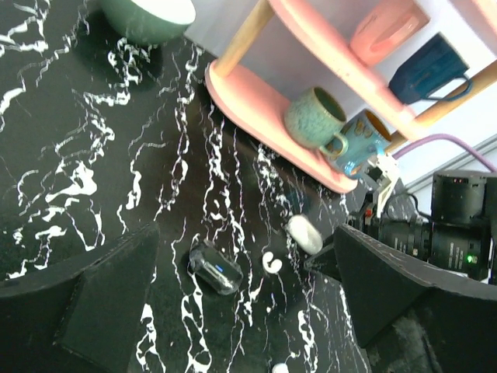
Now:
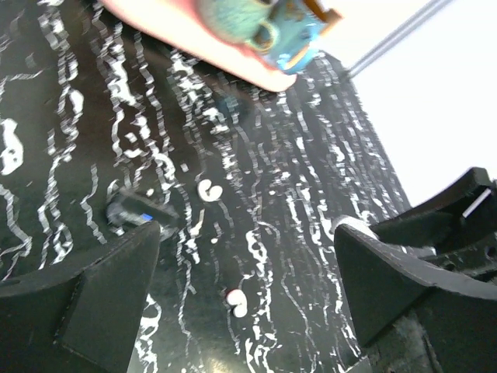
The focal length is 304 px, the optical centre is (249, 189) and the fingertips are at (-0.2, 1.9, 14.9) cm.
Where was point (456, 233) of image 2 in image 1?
out of view
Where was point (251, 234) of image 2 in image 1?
[302, 314]
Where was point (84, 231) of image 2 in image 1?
[167, 268]
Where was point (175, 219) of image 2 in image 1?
[242, 278]
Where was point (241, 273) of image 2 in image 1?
[288, 350]
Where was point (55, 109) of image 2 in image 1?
[170, 170]
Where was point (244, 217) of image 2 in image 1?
[298, 296]
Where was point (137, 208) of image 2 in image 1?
[212, 259]
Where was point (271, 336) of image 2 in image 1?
out of view
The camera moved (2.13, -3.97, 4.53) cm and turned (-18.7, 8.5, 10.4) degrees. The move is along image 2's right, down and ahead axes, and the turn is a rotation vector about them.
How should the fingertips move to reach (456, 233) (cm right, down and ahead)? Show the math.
Match in image 1: out of view, so can't triangulate
Depth ≈ 26.6 cm
Right of the camera ≈ 18.4 cm
Down from the camera ≈ 3.9 cm
From the fingertips = (right, down, depth) − fingertips = (18.4, 3.9, 26.6) − (-0.2, 1.9, 14.9) = (18.6, 2.0, 11.7) cm
Would the fingertips close on that exact spot? no
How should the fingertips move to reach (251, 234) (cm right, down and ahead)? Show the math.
Match in image 1: (302, 314)
Lens distortion: small
With the camera's turn undone = (302, 314) rotated by (18.7, -8.5, -10.4) degrees = (265, 201)
Shift in y = 201 − 234 = -33 px
Pixels from centre = 201 − 189 = 12 px
Depth = (focal length × move down − pixels from centre × move ahead) ÷ shift = (304 × (-3.97) − 12 × 4.53) ÷ (-33) = (-1206.88 − 54.36) ÷ (-33) = -1261.24 ÷ (-33) = 38.2 cm
Right of the camera = (x − centre x) × depth ÷ focal length = (251 − 249) × 38.2 ÷ 304 = 0.3 cm
Down from the camera = (y − centre y) × depth ÷ focal length = (234 − 189) × 38.2 ÷ 304 = 5.7 cm
From the fingertips = (right, down, depth) − fingertips = (0.3, 5.7, 38.2) − (-0.2, 1.9, 14.9) = (0.5, 3.8, 23.3) cm
Would the fingertips close on that exact spot? no
